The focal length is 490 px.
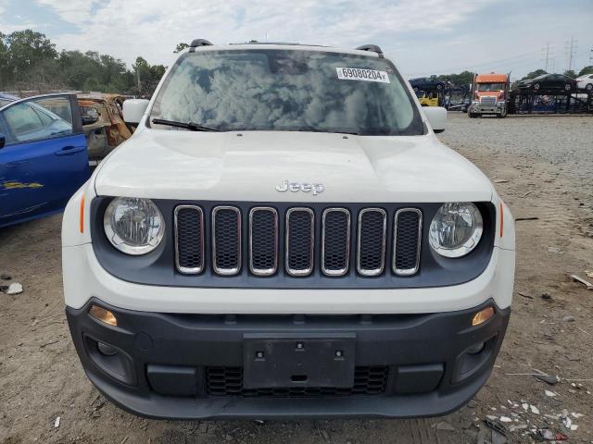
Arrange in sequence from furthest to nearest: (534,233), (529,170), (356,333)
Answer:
(529,170) → (534,233) → (356,333)

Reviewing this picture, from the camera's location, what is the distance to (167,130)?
2875mm

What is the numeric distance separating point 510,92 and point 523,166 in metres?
32.1

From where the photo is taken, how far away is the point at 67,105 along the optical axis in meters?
5.50

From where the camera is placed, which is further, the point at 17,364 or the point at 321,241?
the point at 17,364

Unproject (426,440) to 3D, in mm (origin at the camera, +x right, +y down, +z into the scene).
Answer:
(655, 1102, 2459)

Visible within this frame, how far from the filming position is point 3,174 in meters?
4.50

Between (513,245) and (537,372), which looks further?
(537,372)

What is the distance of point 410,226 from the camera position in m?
1.97

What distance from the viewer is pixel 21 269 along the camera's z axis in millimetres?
4688

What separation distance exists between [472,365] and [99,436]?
1.83 meters

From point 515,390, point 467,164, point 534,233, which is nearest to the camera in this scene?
point 467,164

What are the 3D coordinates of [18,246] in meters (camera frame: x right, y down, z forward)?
(-3.04, 0.27, 5.34)

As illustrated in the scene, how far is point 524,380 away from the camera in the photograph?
298cm

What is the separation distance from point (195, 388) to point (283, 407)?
36 cm

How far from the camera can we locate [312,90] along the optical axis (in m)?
3.16

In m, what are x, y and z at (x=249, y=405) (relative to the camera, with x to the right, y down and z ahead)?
(-0.19, 0.74, 1.96)

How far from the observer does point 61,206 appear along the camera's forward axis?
16.9 ft

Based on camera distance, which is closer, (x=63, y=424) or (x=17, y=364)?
(x=63, y=424)

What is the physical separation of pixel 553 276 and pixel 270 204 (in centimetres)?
382

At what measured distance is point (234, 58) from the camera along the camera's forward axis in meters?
3.34

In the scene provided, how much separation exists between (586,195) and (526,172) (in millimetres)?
2450

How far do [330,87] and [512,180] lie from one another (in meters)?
7.31
